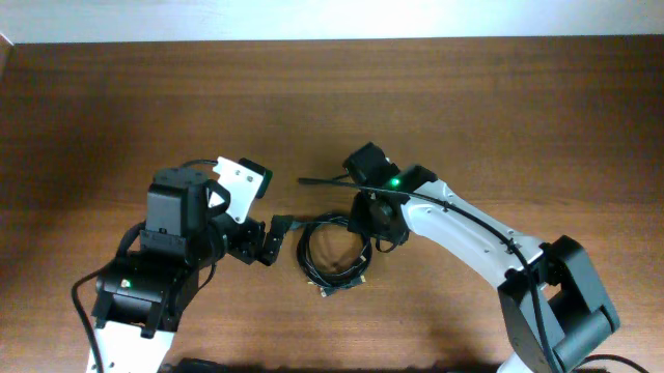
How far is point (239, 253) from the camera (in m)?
0.618
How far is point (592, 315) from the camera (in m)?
0.466
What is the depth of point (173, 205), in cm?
47.8
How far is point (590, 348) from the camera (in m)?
0.462
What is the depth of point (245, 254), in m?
0.613
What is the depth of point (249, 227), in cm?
59.8
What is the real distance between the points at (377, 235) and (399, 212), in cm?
18.6
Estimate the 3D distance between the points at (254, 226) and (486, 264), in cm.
27.8
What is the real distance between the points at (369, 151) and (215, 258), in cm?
26.8
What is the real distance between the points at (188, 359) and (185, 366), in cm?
2.0
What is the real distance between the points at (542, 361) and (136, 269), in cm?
40.4
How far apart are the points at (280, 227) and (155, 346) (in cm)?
21.9
